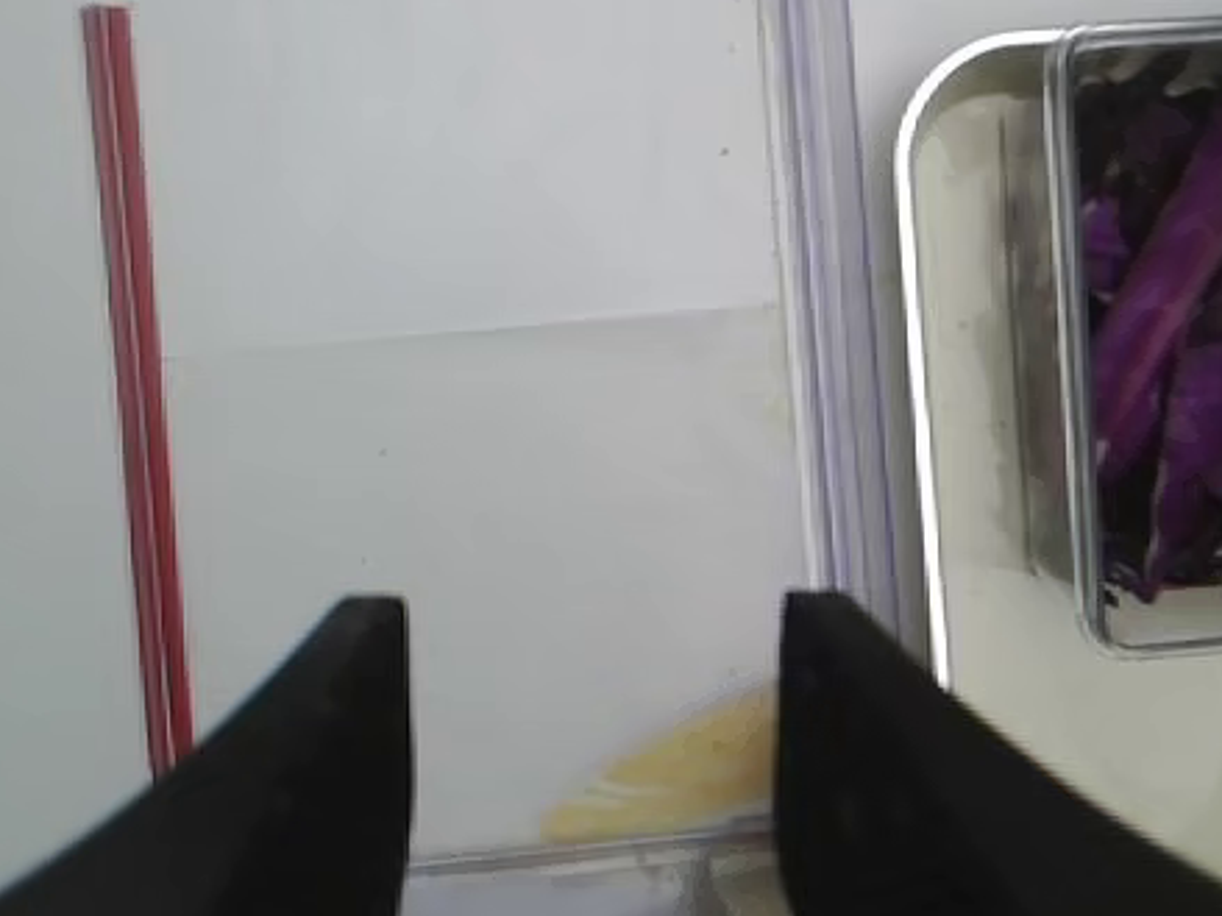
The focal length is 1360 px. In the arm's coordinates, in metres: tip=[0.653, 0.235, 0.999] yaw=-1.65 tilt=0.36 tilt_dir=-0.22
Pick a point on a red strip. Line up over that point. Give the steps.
Red strip: at (132, 374)
Going straight down, the gripper lands at: (537, 476)
Gap right in the picture ≈ -0.097 m
Gap up in the picture ≈ 0.025 m
Picture right, in the arm's axes = (cos(yaw), sin(yaw)) = (cos(-1.65), sin(-1.65)) = (-0.079, -0.997)
Picture up, in the arm's axes = (-sin(yaw), cos(yaw)) = (0.997, -0.079)
Move = gap right × picture right + gap up × picture up = -0.097 × (-0.079, -0.997) + 0.025 × (0.997, -0.079) = (0.033, 0.095) m
Target = tip + move = (0.653, 0.235) + (0.033, 0.095) = (0.686, 0.330) m
Distance to move = √(0.033² + 0.095²) = 0.101 m
Lined up to begin with (within 0.02 m)? 0.101 ≥ 0.02, so no
